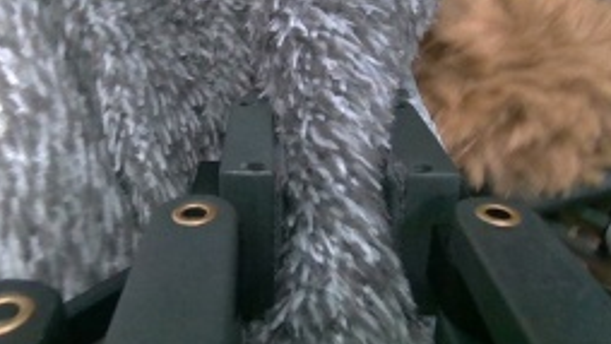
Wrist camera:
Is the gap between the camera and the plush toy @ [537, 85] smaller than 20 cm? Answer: yes
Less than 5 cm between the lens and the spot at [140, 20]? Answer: no
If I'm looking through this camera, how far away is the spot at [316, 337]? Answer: around 8.1 cm
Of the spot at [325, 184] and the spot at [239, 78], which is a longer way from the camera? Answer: the spot at [239, 78]
